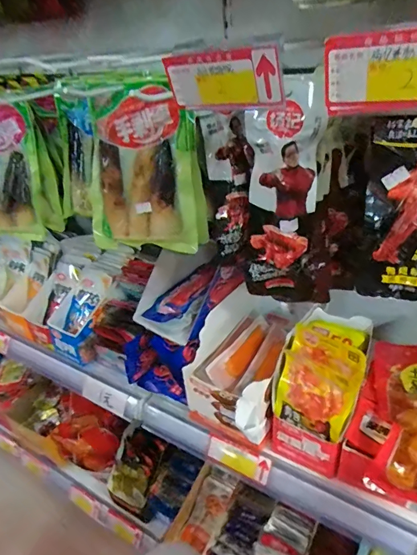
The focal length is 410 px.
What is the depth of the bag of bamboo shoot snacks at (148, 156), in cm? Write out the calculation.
Edge pixels: (156, 80), (163, 249)
Real size ~ 21.5 cm
Size in the image = sqrt((163 - 156)**2 + (249 - 80)**2) = 169 px
Depth = focal length * real size / size in the image = 410 * 21.5 / 169 = 52.2 cm
